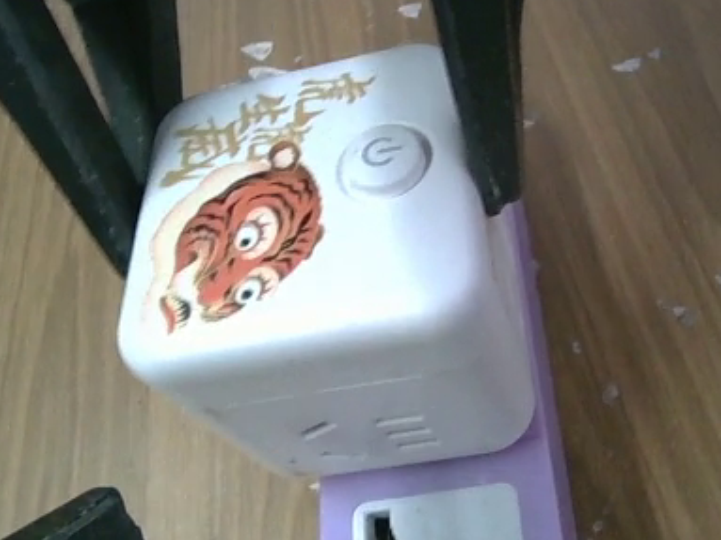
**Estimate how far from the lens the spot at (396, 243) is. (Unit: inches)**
Approximately 4.1 inches

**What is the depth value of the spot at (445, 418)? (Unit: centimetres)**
Approximately 12.5 centimetres

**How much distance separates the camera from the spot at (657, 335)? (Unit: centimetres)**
Approximately 18.2 centimetres

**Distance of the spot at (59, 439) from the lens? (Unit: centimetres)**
Approximately 21.6 centimetres

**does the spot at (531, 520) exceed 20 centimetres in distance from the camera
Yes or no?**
No

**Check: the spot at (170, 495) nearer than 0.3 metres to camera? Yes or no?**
Yes

